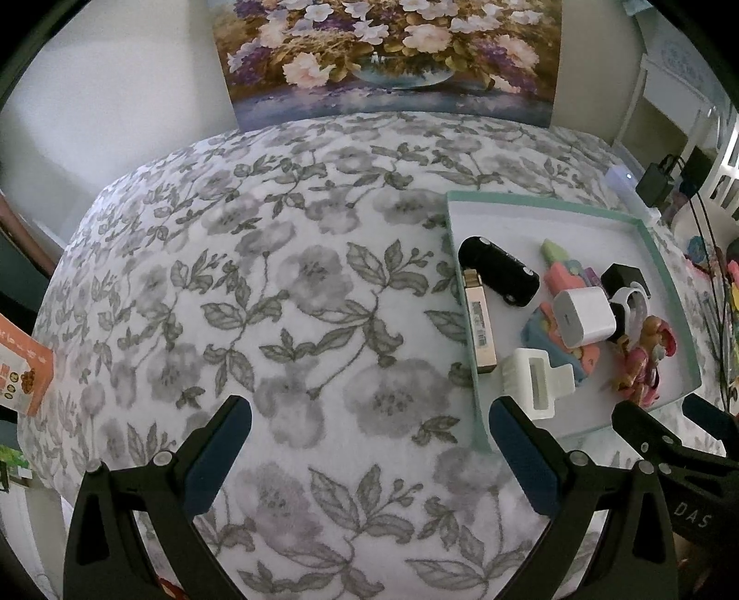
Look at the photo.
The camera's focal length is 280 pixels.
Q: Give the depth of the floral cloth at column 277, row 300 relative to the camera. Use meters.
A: 0.246 m
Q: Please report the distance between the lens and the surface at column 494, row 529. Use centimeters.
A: 14.7 cm
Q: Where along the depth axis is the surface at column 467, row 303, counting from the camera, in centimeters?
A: 20.7 cm
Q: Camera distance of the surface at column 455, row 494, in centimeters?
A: 16.4 cm
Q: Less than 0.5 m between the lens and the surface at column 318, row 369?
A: yes
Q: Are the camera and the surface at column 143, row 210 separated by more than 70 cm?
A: no
